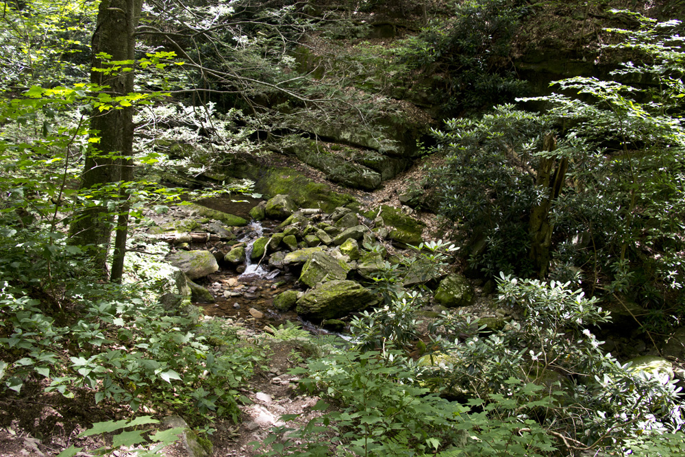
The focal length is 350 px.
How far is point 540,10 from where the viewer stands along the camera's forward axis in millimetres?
9922

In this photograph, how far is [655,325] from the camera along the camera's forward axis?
4727mm

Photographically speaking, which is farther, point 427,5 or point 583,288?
point 427,5

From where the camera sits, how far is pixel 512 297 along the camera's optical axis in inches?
151

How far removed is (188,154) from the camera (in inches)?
239

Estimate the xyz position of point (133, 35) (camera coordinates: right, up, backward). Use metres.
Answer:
(-2.16, 2.00, -3.66)

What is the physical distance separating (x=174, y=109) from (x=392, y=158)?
6843 mm

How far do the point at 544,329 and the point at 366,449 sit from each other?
279cm

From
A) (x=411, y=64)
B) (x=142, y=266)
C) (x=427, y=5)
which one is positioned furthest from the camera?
(x=427, y=5)

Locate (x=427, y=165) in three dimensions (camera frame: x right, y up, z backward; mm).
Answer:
(2354, 1739, -9734)

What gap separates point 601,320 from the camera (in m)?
3.54

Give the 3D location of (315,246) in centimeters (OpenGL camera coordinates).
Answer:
(-59, -40, -765)

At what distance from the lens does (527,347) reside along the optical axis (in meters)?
3.59

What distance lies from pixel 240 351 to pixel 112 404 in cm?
110

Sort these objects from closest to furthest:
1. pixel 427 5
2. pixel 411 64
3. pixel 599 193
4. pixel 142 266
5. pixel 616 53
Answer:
pixel 142 266 < pixel 599 193 < pixel 616 53 < pixel 411 64 < pixel 427 5

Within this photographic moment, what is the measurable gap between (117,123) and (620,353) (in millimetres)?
6849

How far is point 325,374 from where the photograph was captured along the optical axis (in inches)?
116

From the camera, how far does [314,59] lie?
1126 centimetres

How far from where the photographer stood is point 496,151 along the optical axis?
6406 millimetres

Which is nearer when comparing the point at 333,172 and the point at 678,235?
the point at 678,235

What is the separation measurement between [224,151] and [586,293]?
19.6ft

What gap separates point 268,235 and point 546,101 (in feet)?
25.8
